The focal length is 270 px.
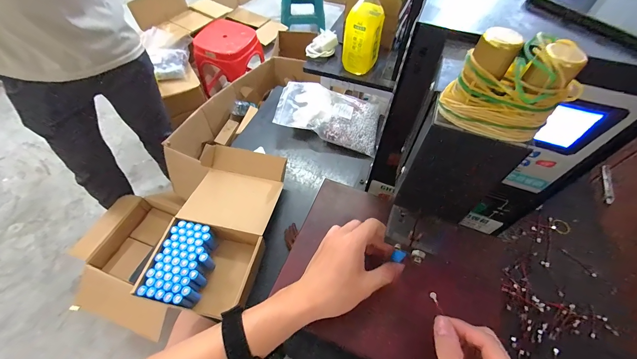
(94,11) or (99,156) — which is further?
(99,156)

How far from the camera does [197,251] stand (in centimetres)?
44.7

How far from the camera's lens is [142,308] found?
1253 mm

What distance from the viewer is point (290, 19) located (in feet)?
7.165

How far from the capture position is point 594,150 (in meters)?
0.284

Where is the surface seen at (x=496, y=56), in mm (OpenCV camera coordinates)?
(101, -69, 153)

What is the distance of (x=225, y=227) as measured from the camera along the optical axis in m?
0.478

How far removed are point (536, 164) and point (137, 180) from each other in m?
1.576

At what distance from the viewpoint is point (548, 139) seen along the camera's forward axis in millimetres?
299

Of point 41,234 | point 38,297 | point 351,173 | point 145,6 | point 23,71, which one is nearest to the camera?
point 351,173

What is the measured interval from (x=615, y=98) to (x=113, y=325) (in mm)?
1681

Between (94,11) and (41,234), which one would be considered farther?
(41,234)

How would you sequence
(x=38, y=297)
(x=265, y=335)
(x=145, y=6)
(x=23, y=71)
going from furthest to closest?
(x=145, y=6), (x=38, y=297), (x=23, y=71), (x=265, y=335)

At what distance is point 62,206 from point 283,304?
165.6cm

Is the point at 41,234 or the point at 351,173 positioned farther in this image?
the point at 41,234

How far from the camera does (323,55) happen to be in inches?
30.94

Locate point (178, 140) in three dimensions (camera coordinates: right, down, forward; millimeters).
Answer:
(-542, -152, 1043)

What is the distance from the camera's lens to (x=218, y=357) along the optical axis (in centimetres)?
25.6

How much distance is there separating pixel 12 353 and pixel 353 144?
1534mm

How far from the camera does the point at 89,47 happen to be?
0.718 m

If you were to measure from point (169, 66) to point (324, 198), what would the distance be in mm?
1266

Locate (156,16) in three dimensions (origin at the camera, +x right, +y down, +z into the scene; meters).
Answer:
(-0.935, -0.941, 1.566)

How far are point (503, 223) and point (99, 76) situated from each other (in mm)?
1074
